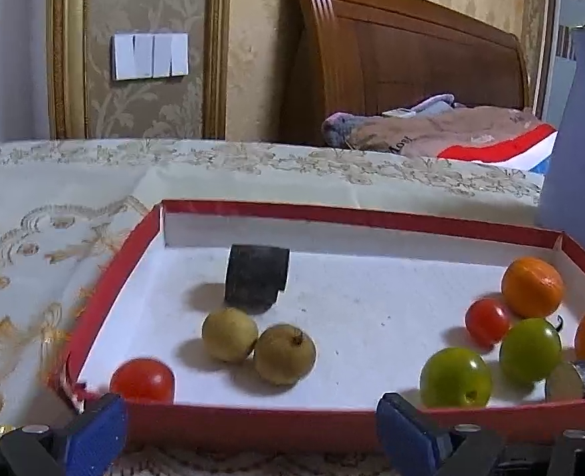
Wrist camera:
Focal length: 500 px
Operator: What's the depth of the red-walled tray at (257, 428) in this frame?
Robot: 17.4 cm
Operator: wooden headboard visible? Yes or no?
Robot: yes
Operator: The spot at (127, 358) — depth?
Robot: 23.0 cm
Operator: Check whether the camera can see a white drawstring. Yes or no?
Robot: no
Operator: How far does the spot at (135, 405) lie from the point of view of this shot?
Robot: 16.6 cm
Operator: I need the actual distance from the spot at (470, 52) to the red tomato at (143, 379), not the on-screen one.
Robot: 201.3 cm
